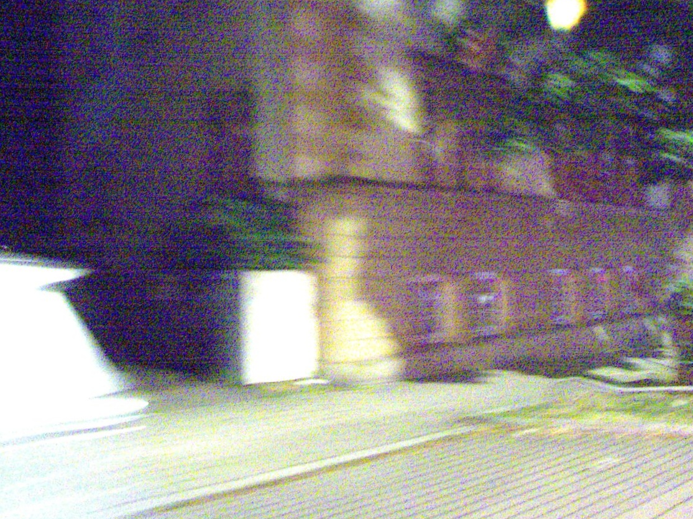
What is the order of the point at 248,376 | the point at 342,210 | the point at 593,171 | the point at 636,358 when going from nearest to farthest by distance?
the point at 248,376, the point at 342,210, the point at 636,358, the point at 593,171

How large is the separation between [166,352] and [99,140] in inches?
255

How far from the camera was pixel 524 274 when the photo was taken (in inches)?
438

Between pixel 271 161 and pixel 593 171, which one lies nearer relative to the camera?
pixel 271 161

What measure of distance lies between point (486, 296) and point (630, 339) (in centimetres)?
505

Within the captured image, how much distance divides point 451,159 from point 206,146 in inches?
165

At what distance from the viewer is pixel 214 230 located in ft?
28.6

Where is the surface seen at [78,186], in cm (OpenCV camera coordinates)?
(-660, -174, 1465)

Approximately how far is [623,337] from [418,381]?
6935 millimetres

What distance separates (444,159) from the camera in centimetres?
972

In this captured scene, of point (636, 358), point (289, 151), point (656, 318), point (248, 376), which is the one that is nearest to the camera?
point (248, 376)

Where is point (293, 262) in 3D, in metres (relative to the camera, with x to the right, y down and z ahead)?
(-0.67, 0.04, 7.61)

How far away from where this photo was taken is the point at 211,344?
8.52m

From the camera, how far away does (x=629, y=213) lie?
552 inches

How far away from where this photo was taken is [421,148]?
30.0 feet

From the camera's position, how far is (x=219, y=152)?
10.4 metres

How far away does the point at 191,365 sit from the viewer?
8.62 meters

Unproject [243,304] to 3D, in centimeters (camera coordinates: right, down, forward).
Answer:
(-131, 56, 776)

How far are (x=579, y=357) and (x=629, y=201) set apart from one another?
4045mm

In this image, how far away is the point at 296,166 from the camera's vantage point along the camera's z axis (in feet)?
28.2

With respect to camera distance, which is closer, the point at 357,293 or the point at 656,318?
the point at 357,293

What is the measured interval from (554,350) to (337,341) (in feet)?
17.7
